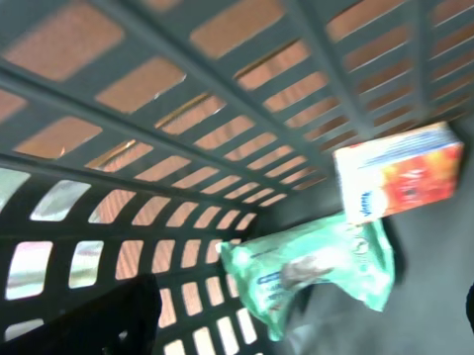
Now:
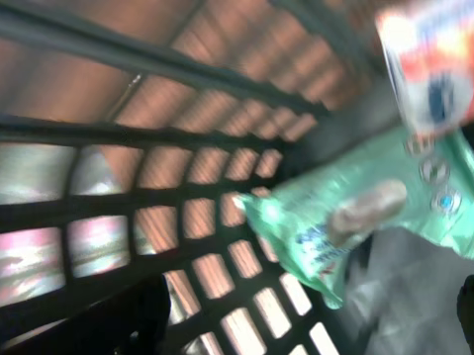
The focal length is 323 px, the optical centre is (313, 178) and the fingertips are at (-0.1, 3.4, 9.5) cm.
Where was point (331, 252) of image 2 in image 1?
[281, 293]
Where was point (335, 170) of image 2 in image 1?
[293, 235]
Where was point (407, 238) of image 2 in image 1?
[336, 294]
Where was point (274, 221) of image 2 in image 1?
[242, 264]
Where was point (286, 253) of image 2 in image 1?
[246, 291]
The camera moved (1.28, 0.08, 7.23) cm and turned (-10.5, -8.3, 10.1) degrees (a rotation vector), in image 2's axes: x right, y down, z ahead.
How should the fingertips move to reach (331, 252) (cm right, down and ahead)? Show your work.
Same point in image 1: (281, 293)
Lens distortion: small
With the camera's turn undone = (281, 293) rotated by (10.5, 8.3, -10.1) degrees = (343, 230)
Shift in y = 230 - 252 = -22 px
Pixels from centre = 230 - 178 = 52 px
Depth = (focal length * move down - pixels from centre * move ahead) / shift = (323 * 0.08 - 52 * 7.23) / (-22) = (25.84 - 375.96) / (-22) = -350.12 / (-22) = 15.9 cm
Right of the camera = (x - centre x) * depth / focal length = (331 - 313) * 15.9 / 323 = 0.9 cm
Down from the camera = (y - centre y) * depth / focal length = (252 - 178) * 15.9 / 323 = 3.6 cm
From the fingertips = (right, down, depth) - fingertips = (0.9, 3.6, 15.9) - (-0.1, 3.4, 9.5) = (1.0, 0.2, 6.4) cm
Between the fingers? no
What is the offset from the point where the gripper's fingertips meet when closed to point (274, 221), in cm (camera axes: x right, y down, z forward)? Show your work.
Same point in image 1: (242, 264)
Lens distortion: small
With the camera's turn undone = (242, 264) rotated by (10.5, 8.3, -10.1) degrees = (301, 209)
Shift in x = 301 - 274 = 27 px
Pixels from centre = 301 - 313 = -12 px
Depth = (focal length * move right - pixels from centre * move ahead) / shift = (323 * 1.28 - (-12) * 7.23) / 27 = (413.44 - (-86.76)) / 27 = 500.2 / 27 = 18.5 cm
Right of the camera = (x - centre x) * depth / focal length = (274 - 313) * 18.5 / 323 = -2.2 cm
Down from the camera = (y - centre y) * depth / focal length = (221 - 178) * 18.5 / 323 = 2.5 cm
From the fingertips = (right, down, depth) - fingertips = (-2.2, 2.5, 18.5) - (-0.1, 3.4, 9.5) = (-2.1, -0.9, 9.0) cm
Between the fingers? no
